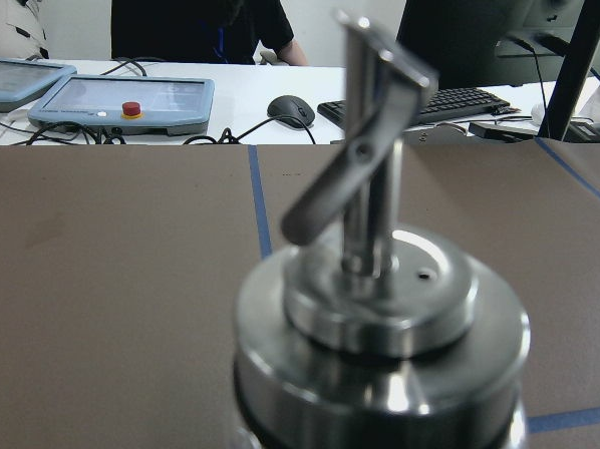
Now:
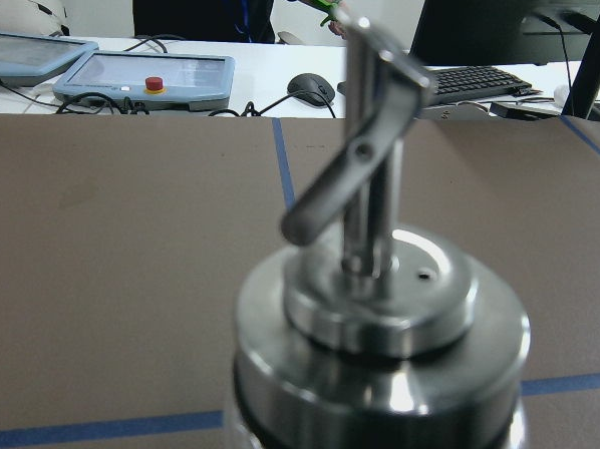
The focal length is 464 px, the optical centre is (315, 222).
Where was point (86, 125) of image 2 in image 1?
[57, 157]
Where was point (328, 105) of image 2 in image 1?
[306, 128]
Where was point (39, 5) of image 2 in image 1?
[17, 28]
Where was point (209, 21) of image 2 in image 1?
[189, 42]
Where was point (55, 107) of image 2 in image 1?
[30, 134]
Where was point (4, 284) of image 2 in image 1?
out of view
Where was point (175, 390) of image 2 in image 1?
[137, 445]
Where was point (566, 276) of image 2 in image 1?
[541, 306]
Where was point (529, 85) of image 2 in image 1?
[507, 104]
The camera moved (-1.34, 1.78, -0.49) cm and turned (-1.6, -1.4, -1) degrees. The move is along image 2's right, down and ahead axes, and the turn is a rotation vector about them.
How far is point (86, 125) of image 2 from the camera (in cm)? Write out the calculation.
Same point in image 1: (57, 157)
Lens distortion: small
Corrected for the turn = (57, 157) rotated by (1.6, 1.4, 1) degrees = (72, 140)
Disparity in y = 140 - 125 = 15 px
Pixels from centre = 140 - 222 = -82 px
Depth = (focal length * move down - pixels from centre * move ahead) / disparity = (464 * 1.78 - (-82) * (-0.49)) / 15 = (825.92 - 40.18) / 15 = 785.74 / 15 = 52.4 cm
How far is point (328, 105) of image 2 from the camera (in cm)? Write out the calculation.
Same point in image 1: (306, 128)
Lens distortion: small
Corrected for the turn = (306, 128) rotated by (1.6, 1.4, 1) degrees = (319, 114)
Disparity in x = 319 - 328 = -9 px, too small to triangulate
Estimated depth ≈ 85.6 cm
